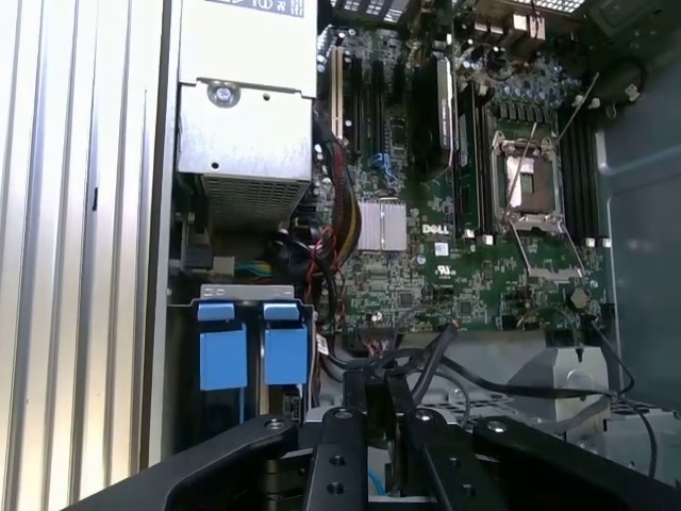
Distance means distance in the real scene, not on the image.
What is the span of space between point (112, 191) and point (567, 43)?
465 mm

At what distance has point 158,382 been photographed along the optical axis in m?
0.176

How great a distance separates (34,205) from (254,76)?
23.5cm

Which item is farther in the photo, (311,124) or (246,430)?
(311,124)

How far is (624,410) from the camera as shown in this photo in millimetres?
333

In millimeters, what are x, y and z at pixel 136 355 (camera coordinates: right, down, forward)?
(-161, 75, 332)

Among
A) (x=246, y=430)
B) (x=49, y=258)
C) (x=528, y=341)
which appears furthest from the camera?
(x=528, y=341)

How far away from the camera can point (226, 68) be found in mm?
201

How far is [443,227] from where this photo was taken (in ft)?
1.260

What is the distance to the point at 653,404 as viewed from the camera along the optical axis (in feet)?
1.260

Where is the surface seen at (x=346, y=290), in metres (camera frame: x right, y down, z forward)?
(0.006, 0.024, 0.353)

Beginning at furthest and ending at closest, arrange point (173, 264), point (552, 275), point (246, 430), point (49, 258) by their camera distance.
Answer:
point (552, 275) → point (49, 258) → point (173, 264) → point (246, 430)

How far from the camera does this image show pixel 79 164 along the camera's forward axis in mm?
337

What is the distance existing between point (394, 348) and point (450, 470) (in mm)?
277

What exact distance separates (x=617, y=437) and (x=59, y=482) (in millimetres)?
416

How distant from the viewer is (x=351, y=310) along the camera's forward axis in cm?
35.2

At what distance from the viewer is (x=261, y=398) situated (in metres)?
0.205

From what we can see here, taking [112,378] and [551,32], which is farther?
[551,32]

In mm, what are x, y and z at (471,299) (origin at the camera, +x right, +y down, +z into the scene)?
(121, 35, 385)

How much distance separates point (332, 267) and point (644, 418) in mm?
245

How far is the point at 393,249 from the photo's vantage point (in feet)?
1.193

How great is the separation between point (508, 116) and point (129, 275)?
37.5cm

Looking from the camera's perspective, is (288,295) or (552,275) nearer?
(288,295)
